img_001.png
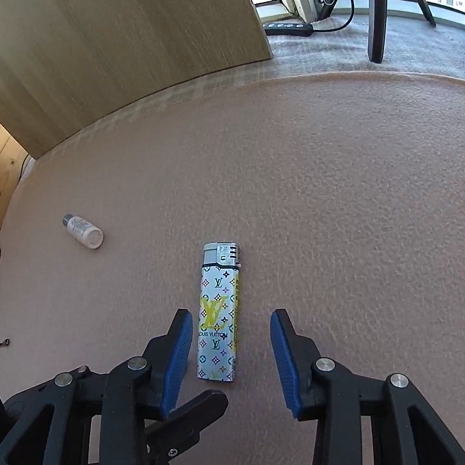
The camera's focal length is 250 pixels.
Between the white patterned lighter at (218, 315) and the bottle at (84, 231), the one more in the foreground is the white patterned lighter.
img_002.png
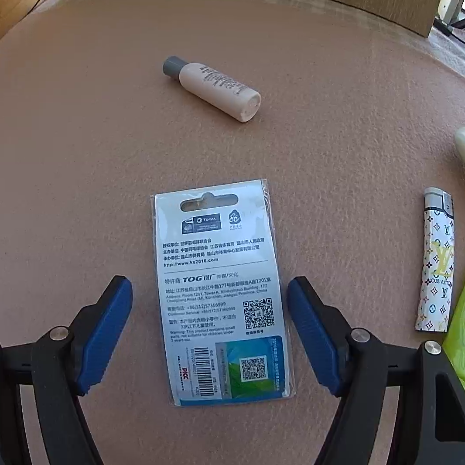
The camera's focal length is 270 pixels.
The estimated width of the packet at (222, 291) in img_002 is 5.6 centimetres.
